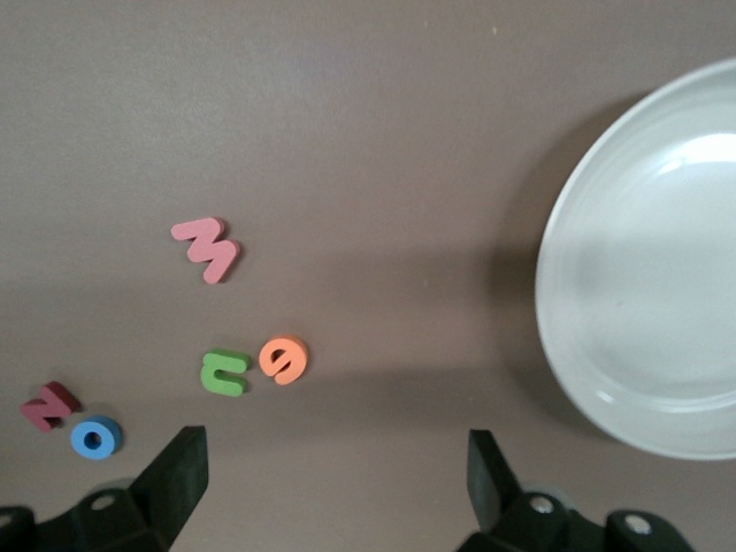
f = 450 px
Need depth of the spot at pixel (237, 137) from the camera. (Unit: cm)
~22.8cm.

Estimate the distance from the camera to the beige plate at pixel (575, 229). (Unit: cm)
~22.4cm.

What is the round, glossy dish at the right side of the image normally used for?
Serving or holding food

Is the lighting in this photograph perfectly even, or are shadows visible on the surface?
Shadows are visible

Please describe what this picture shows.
The picture shows several colourful letter-shaped pieces and a glossy white plate on a plain greyish-brown surface, with the black fingers of a gripper visible at the bottom edge.

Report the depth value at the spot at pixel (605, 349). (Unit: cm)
~24.3cm.

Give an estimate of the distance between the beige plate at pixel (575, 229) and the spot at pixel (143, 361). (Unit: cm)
~24.7cm.

